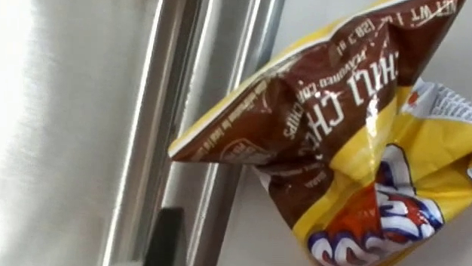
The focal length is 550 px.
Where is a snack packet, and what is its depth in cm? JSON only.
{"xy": [366, 143], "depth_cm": 18.3}
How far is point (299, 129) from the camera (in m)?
0.195
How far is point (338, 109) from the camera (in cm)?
18.4
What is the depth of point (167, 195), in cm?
26.6
